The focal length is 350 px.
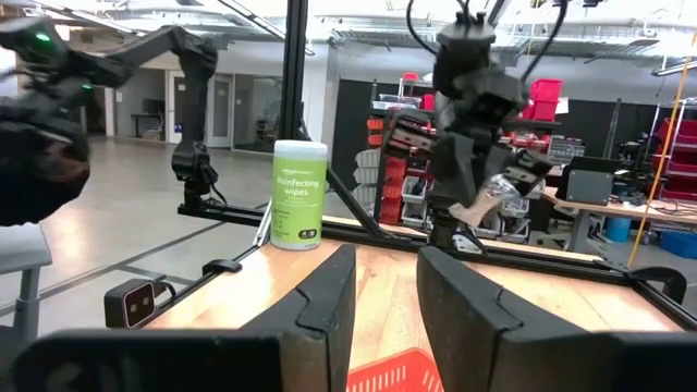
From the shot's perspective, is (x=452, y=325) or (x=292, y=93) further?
(x=292, y=93)

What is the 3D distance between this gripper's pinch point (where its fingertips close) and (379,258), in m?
0.62

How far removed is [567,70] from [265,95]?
4.11 m

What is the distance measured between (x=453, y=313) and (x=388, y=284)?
0.54m

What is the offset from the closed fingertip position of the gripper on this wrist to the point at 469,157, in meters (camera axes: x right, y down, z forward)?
(0.116, -0.061, 0.262)

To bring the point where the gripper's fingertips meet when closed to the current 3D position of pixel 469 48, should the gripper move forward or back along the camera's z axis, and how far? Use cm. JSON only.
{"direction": "forward", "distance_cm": 29.2}

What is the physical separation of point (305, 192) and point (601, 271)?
0.64 meters

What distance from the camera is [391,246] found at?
2.561ft

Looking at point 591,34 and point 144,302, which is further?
point 591,34

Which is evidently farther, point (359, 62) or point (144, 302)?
point (359, 62)

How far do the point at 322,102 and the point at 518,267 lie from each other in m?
4.72

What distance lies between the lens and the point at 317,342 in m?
0.05

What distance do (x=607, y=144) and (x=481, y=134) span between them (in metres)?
4.20

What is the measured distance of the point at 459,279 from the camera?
0.263 feet

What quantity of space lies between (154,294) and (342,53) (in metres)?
5.29

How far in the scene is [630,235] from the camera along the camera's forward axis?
346.1 cm

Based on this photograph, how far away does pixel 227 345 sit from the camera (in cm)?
3.5

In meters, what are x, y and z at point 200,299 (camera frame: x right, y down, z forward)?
(-0.210, 0.145, 0.496)

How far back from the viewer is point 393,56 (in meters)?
5.22

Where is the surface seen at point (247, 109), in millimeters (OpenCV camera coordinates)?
(-1555, -1341, 5378)

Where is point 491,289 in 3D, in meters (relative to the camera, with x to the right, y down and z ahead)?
(0.030, 0.019, 0.075)

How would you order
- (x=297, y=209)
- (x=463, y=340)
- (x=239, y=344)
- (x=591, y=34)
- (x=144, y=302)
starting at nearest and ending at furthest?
(x=239, y=344)
(x=463, y=340)
(x=144, y=302)
(x=297, y=209)
(x=591, y=34)

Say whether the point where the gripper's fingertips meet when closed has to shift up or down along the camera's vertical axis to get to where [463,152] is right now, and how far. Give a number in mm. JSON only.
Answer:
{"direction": "up", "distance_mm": 65}

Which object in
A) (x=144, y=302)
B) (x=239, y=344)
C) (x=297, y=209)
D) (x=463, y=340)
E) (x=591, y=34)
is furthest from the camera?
(x=591, y=34)

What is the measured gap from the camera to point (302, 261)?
656mm

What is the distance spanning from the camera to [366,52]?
5.22 m

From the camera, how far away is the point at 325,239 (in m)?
0.80
